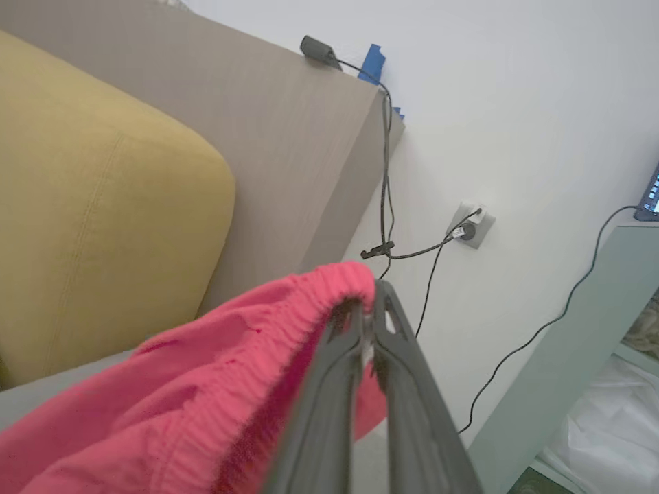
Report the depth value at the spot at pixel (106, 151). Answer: 47.9 centimeters.
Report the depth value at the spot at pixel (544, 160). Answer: 69.8 centimeters.
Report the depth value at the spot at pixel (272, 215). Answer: 69.9 centimeters.
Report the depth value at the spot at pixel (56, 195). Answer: 46.4 centimeters.
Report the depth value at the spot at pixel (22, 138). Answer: 48.7 centimeters.
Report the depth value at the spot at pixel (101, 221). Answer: 48.3 centimeters.
